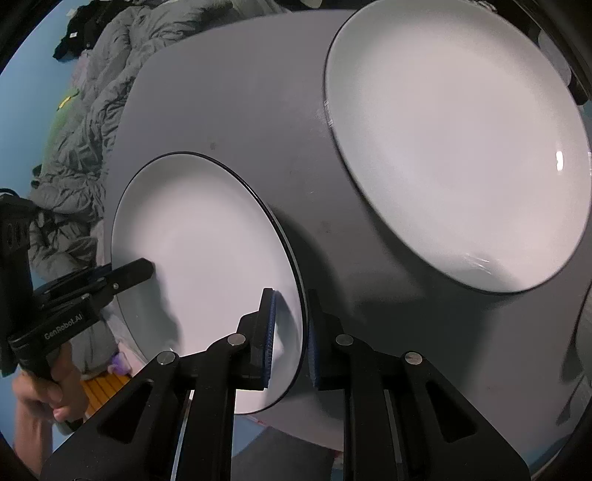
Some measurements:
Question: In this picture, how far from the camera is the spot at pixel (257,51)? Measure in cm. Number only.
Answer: 14.2

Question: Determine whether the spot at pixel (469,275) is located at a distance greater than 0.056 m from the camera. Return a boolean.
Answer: True

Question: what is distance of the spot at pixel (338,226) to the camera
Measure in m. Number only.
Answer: 0.135

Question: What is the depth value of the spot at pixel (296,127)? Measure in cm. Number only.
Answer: 13.8

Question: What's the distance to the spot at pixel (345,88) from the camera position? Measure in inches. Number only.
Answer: 3.5

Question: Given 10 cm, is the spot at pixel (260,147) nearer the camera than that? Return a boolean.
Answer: False

